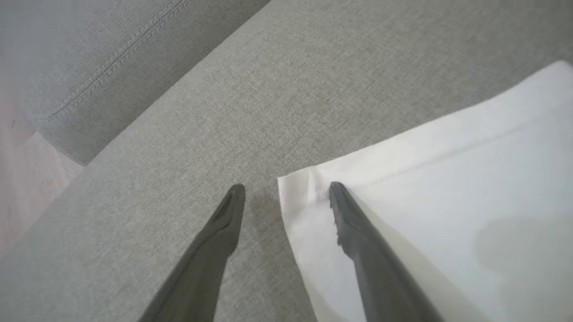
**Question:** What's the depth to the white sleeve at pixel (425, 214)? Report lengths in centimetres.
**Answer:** 8.6 centimetres from the camera.

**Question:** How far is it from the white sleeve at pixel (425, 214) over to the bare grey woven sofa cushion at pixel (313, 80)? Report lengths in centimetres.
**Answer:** That's roughly 8.4 centimetres.

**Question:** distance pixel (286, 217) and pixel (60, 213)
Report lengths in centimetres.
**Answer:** Around 17.4 centimetres, point to point.

